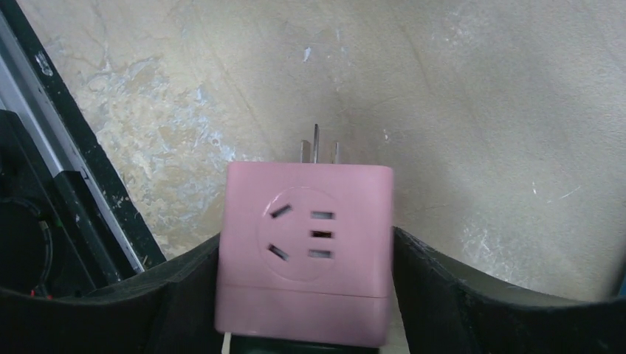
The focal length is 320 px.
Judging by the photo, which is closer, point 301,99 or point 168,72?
point 301,99

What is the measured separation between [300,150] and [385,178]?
0.08 m

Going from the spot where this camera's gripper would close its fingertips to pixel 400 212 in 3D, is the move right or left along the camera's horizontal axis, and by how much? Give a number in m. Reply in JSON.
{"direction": "right", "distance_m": 0.043}

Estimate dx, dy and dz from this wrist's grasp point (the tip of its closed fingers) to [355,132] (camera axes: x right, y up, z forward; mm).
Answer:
(21, 52, 20)

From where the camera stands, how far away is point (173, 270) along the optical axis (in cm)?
9.1

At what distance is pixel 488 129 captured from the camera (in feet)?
0.50

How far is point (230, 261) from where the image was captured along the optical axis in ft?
0.35

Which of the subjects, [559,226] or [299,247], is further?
[559,226]

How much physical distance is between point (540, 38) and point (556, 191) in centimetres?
7.1

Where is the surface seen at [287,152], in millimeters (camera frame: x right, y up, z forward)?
(-17, 16, 178)

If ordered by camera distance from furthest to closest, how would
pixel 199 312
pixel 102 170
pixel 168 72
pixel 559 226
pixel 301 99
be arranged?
pixel 102 170 > pixel 168 72 > pixel 301 99 > pixel 559 226 > pixel 199 312

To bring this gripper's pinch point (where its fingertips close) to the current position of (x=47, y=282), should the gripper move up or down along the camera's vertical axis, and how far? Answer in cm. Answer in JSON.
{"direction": "down", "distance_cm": 4.1}

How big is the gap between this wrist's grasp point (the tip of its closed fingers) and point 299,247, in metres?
0.04

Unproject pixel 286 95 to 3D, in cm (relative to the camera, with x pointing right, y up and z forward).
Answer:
(-1.8, 4.8, 17.8)

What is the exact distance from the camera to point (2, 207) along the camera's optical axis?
0.21 meters

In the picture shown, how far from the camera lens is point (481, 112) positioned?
0.15 meters

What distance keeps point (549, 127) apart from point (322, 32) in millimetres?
121

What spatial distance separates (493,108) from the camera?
0.15 meters

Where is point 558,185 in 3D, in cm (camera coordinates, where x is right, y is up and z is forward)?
(10.9, -0.2, 14.4)

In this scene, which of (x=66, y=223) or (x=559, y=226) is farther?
(x=66, y=223)

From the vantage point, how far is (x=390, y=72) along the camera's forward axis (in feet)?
0.54

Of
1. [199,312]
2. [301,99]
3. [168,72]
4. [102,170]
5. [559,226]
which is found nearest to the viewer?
[199,312]

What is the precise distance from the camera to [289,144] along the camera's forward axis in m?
0.18

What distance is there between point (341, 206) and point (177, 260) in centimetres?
5.4

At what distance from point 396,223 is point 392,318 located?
1.89 inches

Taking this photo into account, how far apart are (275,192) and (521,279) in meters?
0.12

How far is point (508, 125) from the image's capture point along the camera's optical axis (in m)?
0.15
